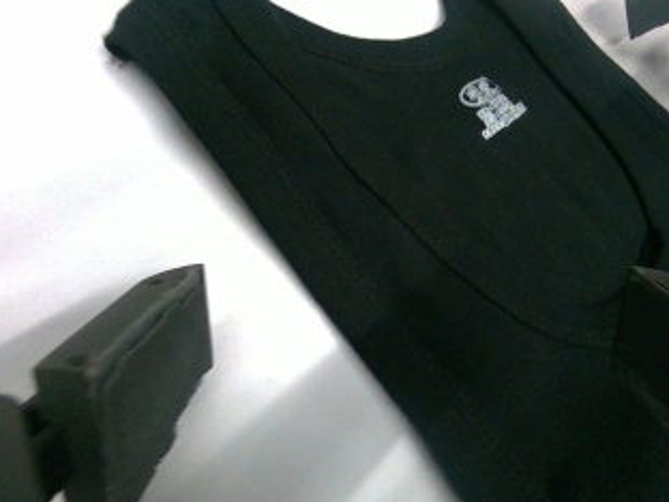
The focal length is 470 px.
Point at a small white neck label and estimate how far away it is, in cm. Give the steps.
Position in the image: (483, 97)
Edges: (475, 80), (507, 126)
Apparent size = √((507 − 475)² + (126 − 80)²) = 56 px
True size ≈ 2.3 cm
Distance from the camera = focal length × true size / apparent size = 470 × 2.3 / 56 = 19.3 cm
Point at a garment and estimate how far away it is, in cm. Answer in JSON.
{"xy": [459, 168], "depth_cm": 16.3}
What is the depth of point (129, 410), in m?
0.063
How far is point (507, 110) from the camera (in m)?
0.186
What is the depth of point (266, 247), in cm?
12.5
